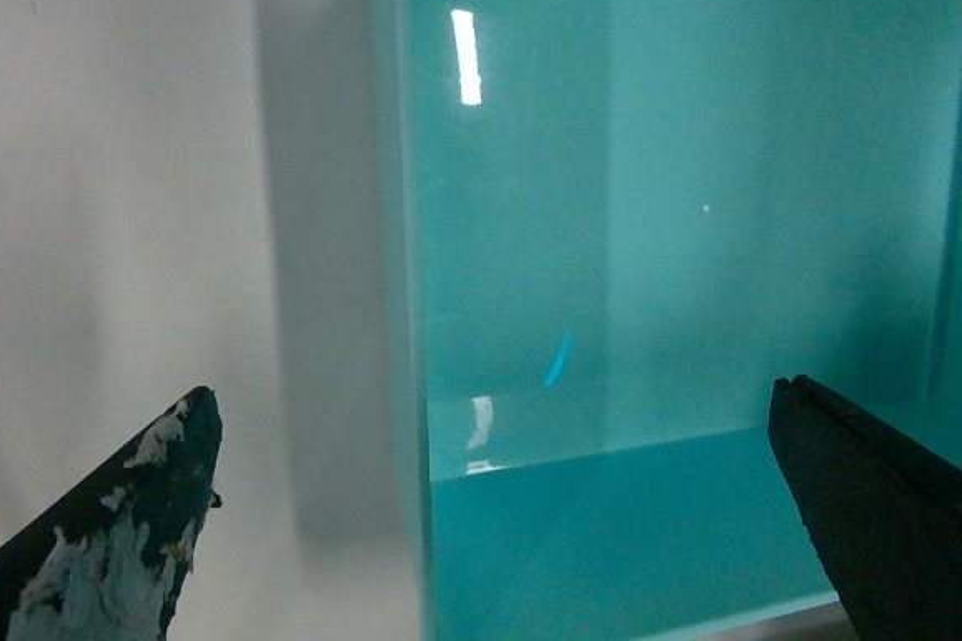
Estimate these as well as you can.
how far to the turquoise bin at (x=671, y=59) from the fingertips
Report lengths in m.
Distance is 0.231 m.
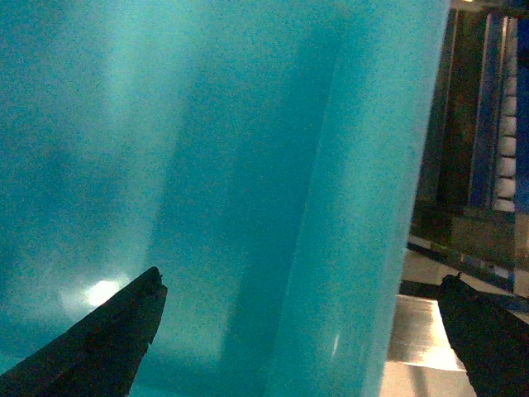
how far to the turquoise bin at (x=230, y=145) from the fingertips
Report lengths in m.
Distance is 0.091 m.
